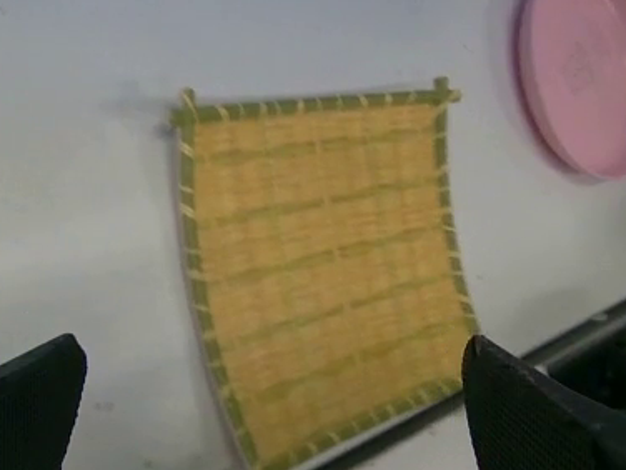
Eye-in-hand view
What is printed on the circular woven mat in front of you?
The woven mat is roughly square rather than circular, and I see no print on it.
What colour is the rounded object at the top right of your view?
Pink
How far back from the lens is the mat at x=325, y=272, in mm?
406 millimetres.
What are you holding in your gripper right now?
Nothing
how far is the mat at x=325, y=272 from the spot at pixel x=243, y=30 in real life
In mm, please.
152 millimetres.
